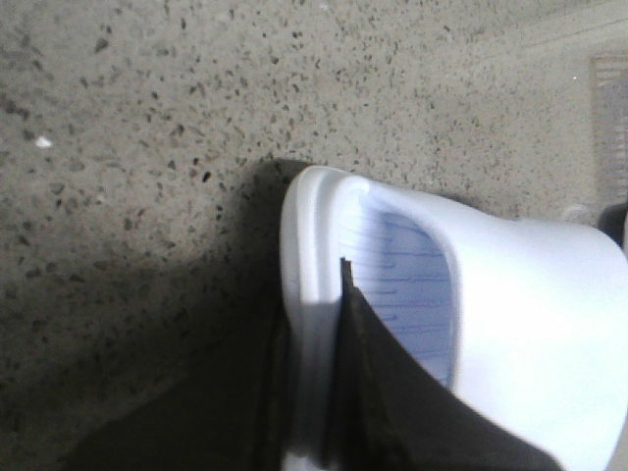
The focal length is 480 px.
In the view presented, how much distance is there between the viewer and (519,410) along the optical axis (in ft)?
0.567

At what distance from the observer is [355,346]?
0.302 ft

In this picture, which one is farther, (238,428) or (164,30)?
(164,30)

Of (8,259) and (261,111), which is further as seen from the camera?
(261,111)

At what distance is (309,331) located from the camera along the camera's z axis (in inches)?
4.29

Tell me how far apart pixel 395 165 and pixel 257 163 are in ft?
0.204

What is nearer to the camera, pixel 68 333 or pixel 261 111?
pixel 68 333

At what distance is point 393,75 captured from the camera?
0.569 feet

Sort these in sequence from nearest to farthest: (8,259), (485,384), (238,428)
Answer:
(238,428) < (8,259) < (485,384)

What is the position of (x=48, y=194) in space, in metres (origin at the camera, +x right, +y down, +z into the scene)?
(-0.051, -0.004, 0.093)

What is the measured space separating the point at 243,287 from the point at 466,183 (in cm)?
12.2

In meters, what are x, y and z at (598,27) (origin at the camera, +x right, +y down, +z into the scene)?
(0.204, -0.134, 0.349)

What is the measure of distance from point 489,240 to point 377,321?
7.9 centimetres

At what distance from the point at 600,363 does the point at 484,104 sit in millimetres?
119

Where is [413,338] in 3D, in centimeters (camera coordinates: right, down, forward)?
(3.3, 4.2, 16.3)

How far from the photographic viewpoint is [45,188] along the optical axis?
0.093m

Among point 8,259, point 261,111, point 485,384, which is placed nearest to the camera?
point 8,259

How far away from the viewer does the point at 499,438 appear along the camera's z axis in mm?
64

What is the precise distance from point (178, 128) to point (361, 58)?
0.075 metres

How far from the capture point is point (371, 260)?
0.158m

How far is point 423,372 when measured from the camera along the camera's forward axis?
0.083 meters

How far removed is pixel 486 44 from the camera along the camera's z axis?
0.737 feet
